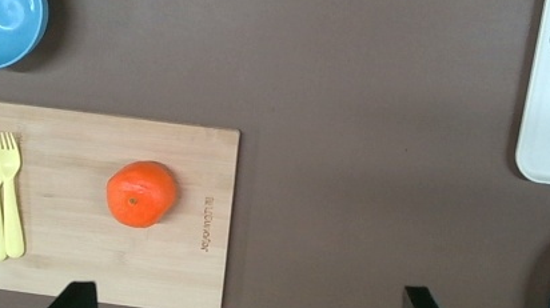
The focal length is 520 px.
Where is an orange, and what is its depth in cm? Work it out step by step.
Position in the image: (140, 190)
Edges: (115, 218), (166, 167)
Size in pixels = √((166 − 115)² + (218 − 167)²) = 72 px
Real size ≈ 7.8 cm
Depth = focal length × real size ÷ size in pixels = 520 × 7.8 ÷ 72 = 56.3 cm
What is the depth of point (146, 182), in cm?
56.5
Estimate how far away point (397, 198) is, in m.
0.629
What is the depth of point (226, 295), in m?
0.650
